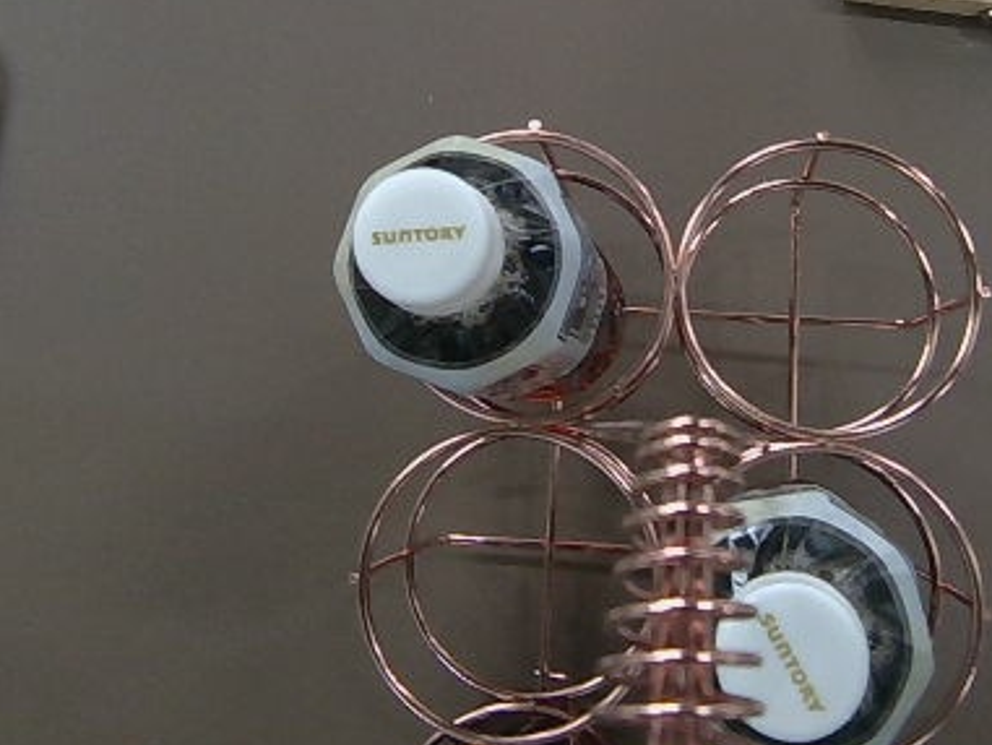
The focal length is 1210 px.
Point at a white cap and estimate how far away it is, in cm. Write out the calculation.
Pixel: (428, 233)
Edge pixels: (374, 188), (482, 296)
Span in the image = √((482 - 374)² + (296 - 188)²) = 153 px
Real span ≈ 3.8 cm
Distance from the camera = focal length × real span / span in the image = 1210 × 3.8 / 153 = 30.1 cm
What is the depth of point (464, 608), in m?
0.462
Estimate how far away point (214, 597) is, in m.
0.460
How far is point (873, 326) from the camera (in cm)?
49.1
